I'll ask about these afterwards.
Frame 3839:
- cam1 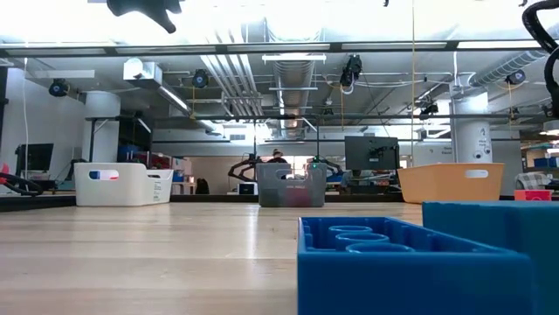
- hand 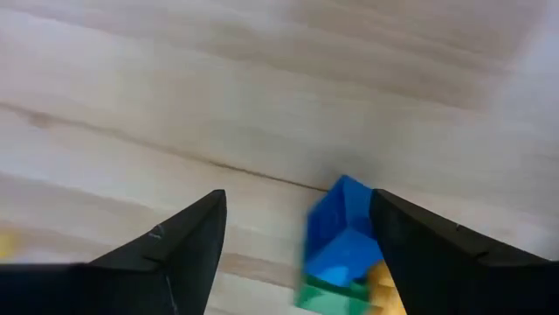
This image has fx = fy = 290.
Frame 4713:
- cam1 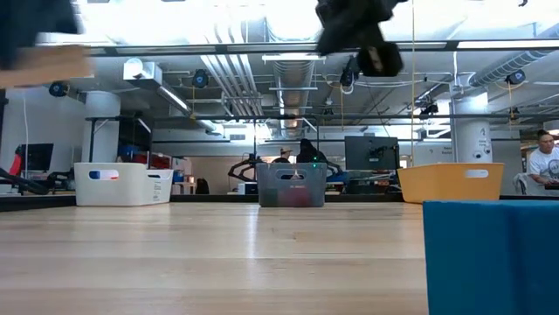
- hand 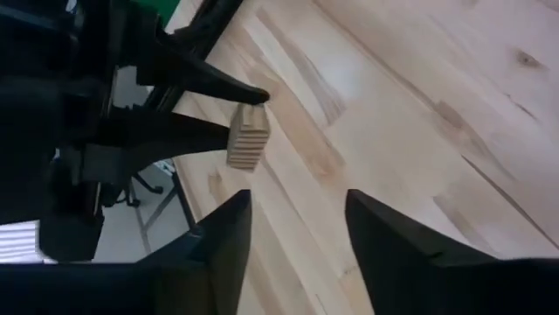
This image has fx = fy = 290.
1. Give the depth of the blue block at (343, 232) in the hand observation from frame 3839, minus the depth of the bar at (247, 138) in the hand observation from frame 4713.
-60 mm
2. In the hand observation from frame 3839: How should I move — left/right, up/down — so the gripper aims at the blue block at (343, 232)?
right: 13 mm / down: 6 mm
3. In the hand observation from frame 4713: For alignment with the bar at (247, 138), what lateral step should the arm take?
left: 28 mm
